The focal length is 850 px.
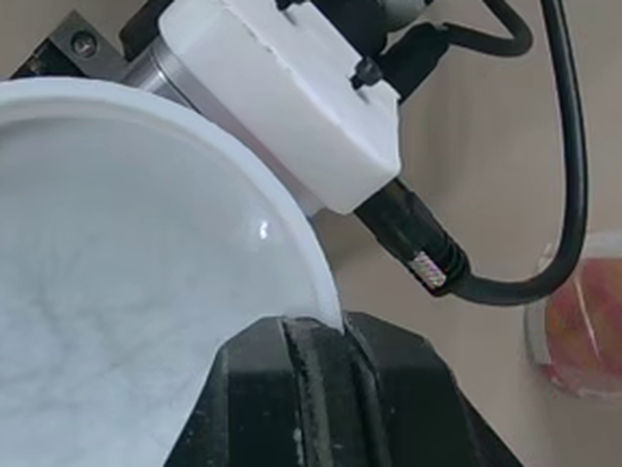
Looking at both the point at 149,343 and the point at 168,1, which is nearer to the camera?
the point at 149,343

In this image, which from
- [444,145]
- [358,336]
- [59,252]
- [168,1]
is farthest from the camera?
[444,145]

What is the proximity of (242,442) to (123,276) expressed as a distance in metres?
0.04

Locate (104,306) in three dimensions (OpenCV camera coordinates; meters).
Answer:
(-0.027, 0.009, 0.106)

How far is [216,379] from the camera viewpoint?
0.07 m

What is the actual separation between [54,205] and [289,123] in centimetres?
5.2

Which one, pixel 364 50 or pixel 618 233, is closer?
pixel 364 50

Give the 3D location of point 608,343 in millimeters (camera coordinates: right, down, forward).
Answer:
(98, 37, 286)

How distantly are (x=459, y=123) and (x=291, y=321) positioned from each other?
0.733 feet

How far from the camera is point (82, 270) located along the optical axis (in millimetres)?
104

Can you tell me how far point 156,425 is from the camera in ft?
0.35

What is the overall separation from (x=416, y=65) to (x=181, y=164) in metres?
0.12

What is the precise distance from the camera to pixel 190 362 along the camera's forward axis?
0.11 meters

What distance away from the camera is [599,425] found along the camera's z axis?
325mm

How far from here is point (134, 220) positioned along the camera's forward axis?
0.340 feet

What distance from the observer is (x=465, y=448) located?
67 mm

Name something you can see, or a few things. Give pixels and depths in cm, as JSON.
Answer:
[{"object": "lid", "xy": [37, 392], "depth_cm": 10.4}]

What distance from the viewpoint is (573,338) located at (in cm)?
30.0
